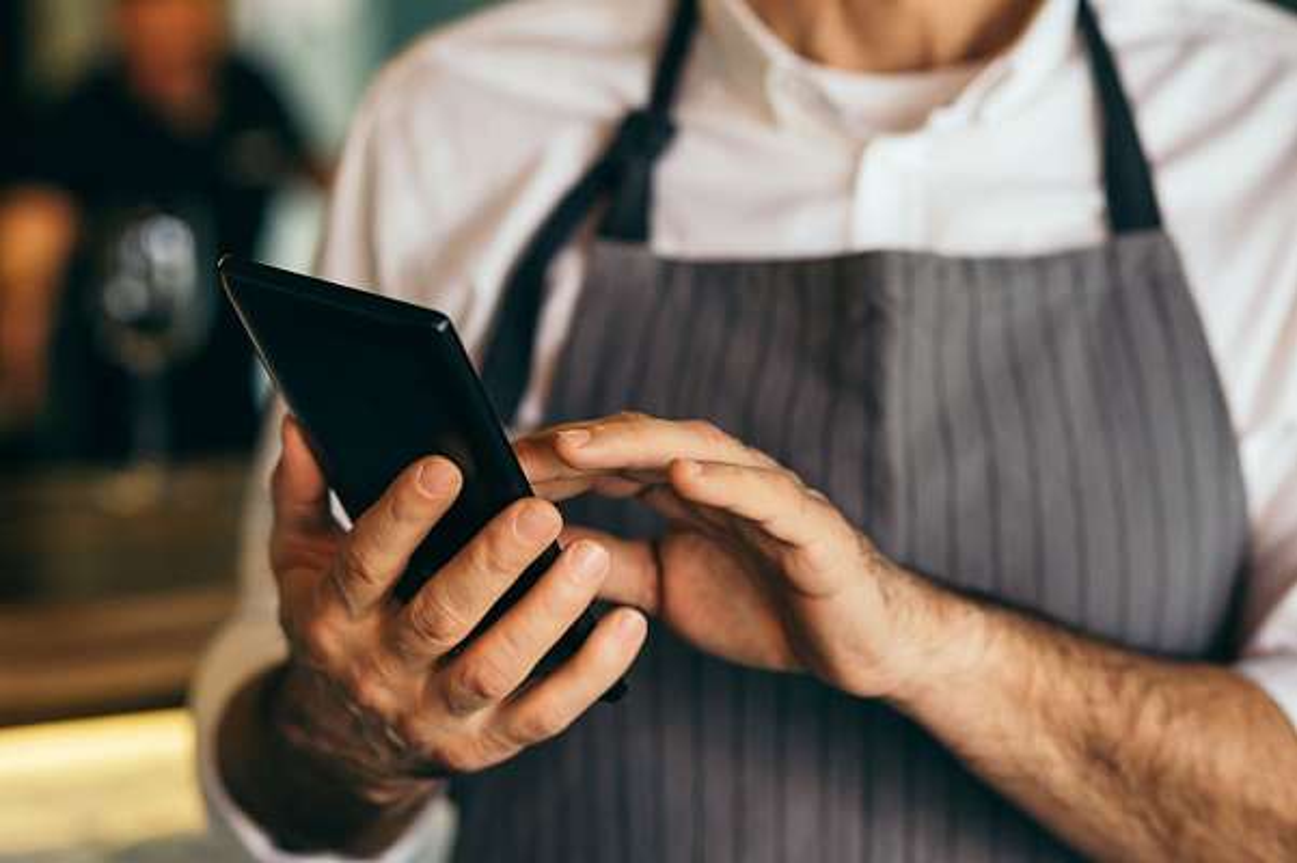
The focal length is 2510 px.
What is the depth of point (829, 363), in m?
0.896
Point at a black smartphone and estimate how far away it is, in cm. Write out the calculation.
Pixel: (387, 411)
Endpoints: (227, 255), (624, 687)
Size in the image = sqrt((624 - 227)**2 + (687 - 255)**2) = 587 px
True size ~ 16.7 cm
Distance = focal length * true size / size in the image = 2510 * 16.7 / 587 = 71.4 cm
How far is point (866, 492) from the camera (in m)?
0.878
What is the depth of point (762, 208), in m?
0.951
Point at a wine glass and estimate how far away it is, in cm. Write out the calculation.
Pixel: (152, 329)
Endpoints: (141, 505), (158, 210)
Size in the image = sqrt((158 - 141)**2 + (505 - 210)**2) = 295 px
True size ~ 17.4 cm
Distance = focal length * true size / size in the image = 2510 * 17.4 / 295 = 148.0 cm
